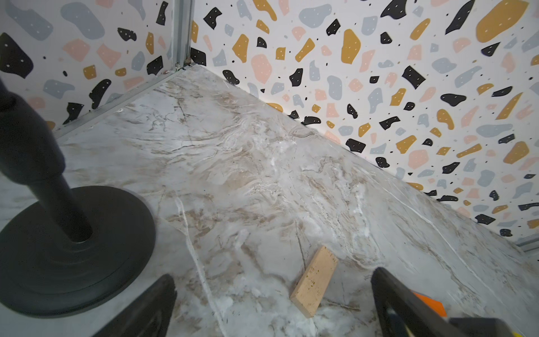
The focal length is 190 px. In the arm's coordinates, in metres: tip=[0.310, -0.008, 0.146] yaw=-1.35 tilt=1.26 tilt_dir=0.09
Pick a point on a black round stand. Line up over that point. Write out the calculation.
Black round stand: at (72, 251)
Spot straight below the gripper: (211, 324)
Error right in the picture ≈ -0.132 m
Error up in the picture ≈ 0.040 m
Picture right, in the arm's axes = (cos(yaw), sin(yaw)) = (cos(-1.35), sin(-1.35)) = (0.219, -0.976)
Picture up, in the arm's axes = (-sin(yaw), cos(yaw)) = (0.976, 0.219)
Move = error right × picture right + error up × picture up = -0.132 × (0.219, -0.976) + 0.040 × (0.976, 0.219) = (0.010, 0.138) m
Target = tip + move = (0.310, -0.008) + (0.010, 0.138) = (0.320, 0.130) m
Distance to move = √(0.010² + 0.138²) = 0.138 m
Lined up before the move (within 0.02 m)? 0.138 ≥ 0.02, so no
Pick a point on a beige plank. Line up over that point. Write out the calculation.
Beige plank: at (315, 282)
Spot straight below the gripper: (211, 324)
Error right in the picture ≈ 0.119 m
Error up in the picture ≈ 0.045 m
Picture right, in the arm's axes = (cos(yaw), sin(yaw)) = (cos(-1.35), sin(-1.35)) = (0.219, -0.976)
Picture up, in the arm's axes = (-sin(yaw), cos(yaw)) = (0.976, 0.219)
Move = error right × picture right + error up × picture up = 0.119 × (0.219, -0.976) + 0.045 × (0.976, 0.219) = (0.070, -0.106) m
Target = tip + move = (0.310, -0.008) + (0.070, -0.106) = (0.380, -0.114) m
Distance to move = √(0.070² + (-0.106)²) = 0.127 m
Lined up before the move (within 0.02 m)? 0.127 ≥ 0.02, so no
